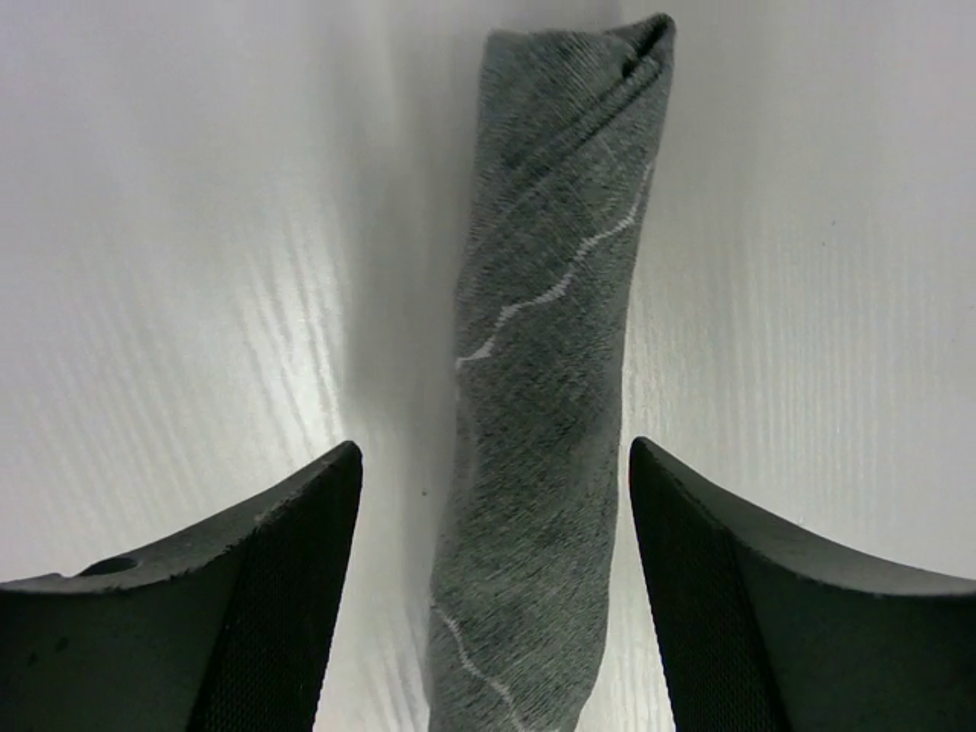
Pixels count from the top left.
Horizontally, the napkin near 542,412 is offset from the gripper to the right.
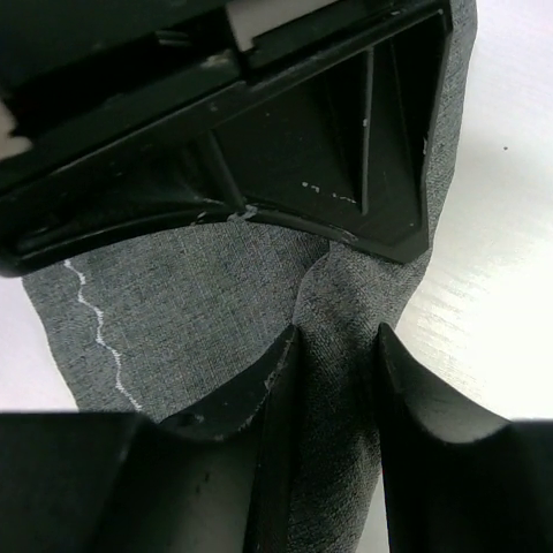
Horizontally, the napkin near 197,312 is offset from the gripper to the left.
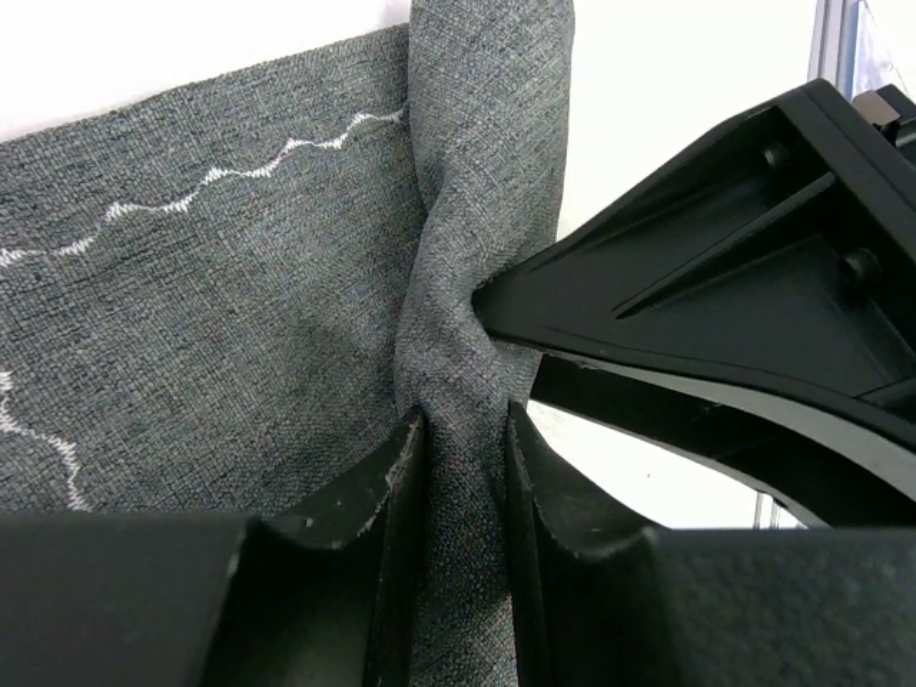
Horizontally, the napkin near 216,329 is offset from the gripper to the left.
